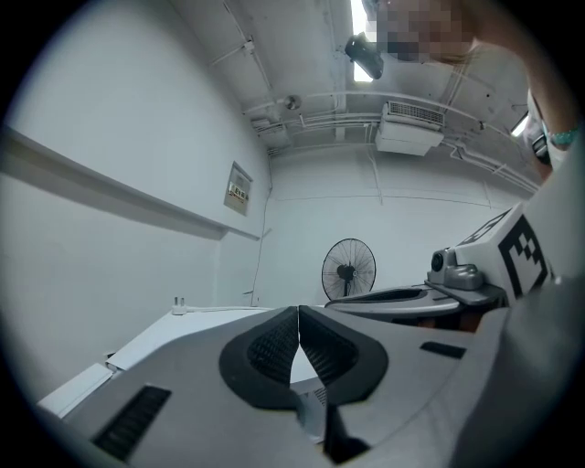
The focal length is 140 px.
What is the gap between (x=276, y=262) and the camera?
193.9 cm

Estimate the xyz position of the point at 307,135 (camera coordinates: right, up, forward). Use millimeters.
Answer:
(226, 1745, 2035)

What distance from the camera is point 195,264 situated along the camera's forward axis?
110.1 centimetres

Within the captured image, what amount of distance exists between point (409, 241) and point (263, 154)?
2592 mm

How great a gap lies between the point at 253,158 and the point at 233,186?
2.101 feet

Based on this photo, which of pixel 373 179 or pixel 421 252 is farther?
pixel 373 179

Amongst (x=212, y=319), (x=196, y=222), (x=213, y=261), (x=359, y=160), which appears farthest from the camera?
(x=359, y=160)

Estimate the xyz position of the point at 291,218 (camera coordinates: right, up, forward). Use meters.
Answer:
(-0.048, 0.281, 2.046)

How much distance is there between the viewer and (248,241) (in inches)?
71.20

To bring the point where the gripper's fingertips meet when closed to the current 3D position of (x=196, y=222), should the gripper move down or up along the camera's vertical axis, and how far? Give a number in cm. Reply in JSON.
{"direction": "up", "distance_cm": 19.4}

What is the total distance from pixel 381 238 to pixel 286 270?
138.5 centimetres

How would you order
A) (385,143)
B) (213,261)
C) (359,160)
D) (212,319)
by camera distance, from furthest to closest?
1. (359,160)
2. (385,143)
3. (213,261)
4. (212,319)

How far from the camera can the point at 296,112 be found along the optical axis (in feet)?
5.001

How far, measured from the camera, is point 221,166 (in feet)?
3.990

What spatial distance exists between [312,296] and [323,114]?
2.548 meters

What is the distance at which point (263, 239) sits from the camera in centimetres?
206.1

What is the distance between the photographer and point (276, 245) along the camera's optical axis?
1997 mm

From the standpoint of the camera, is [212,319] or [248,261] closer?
[212,319]

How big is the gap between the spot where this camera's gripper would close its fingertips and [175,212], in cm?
127.6

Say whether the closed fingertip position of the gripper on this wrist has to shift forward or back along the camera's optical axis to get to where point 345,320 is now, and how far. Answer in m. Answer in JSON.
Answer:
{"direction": "back", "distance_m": 0.033}

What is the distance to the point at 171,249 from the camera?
2.870ft

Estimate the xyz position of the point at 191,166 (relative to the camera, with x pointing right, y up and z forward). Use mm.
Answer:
(-820, 567, 879)

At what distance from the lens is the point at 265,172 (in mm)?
2156

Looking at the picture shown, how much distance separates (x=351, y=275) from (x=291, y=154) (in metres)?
2.194

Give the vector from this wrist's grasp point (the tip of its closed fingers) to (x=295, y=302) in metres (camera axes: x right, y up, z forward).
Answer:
(0.011, -0.825, 1.665)

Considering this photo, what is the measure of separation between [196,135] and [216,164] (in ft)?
1.079
